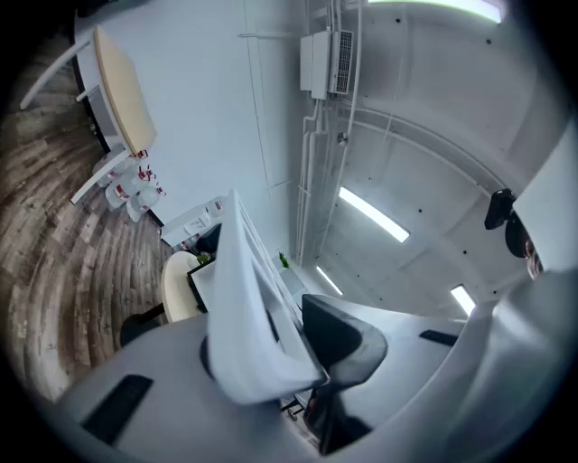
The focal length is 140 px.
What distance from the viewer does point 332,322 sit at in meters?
0.072

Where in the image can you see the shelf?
[248,308]
